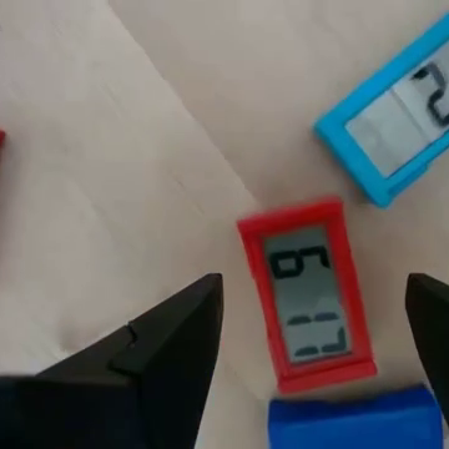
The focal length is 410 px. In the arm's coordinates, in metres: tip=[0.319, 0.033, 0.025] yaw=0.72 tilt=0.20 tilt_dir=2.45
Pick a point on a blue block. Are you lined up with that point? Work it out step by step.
Blue block: at (393, 422)
Where the gripper would land: (317, 267)
Gap right in the image ≈ 0.028 m
Gap up in the image ≈ -0.055 m
Image right, in the arm's axes = (cos(yaw), sin(yaw)) = (cos(0.72), sin(0.72)) = (0.752, 0.659)
Image up, in the arm's axes = (-sin(yaw), cos(yaw)) = (-0.659, 0.752)
Move = gap right × image right + gap up × image up = 0.028 × (0.752, 0.659) + (-0.055) × (-0.659, 0.752) = (0.057, -0.023) m
Target = tip + move = (0.319, 0.033) + (0.057, -0.023) = (0.376, 0.010) m
Length of the move = √(0.057² + (-0.023)²) = 0.061 m
Lined up (within 0.02 m)? 0.061 ≥ 0.02, so no
